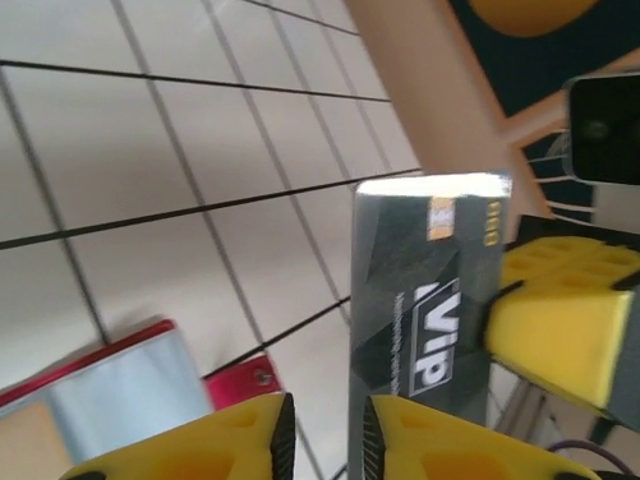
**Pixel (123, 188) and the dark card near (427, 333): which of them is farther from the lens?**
Pixel (123, 188)

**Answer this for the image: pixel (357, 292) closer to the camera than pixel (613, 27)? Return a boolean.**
True

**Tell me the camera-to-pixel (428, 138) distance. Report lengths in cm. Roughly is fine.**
About 71 centimeters

